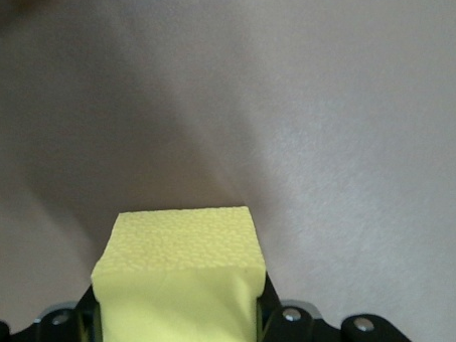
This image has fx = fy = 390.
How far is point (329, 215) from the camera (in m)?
0.179
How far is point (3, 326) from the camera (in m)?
0.112
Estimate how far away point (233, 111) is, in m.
0.175
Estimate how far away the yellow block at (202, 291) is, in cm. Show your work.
Actual span ≈ 5.3 cm
Edge pixels: (94, 291), (262, 291)
Apparent span = 262 − 94 = 168 px
Depth = focal length × actual span ÷ apparent span = 390 × 5.3 ÷ 168 = 12.3 cm
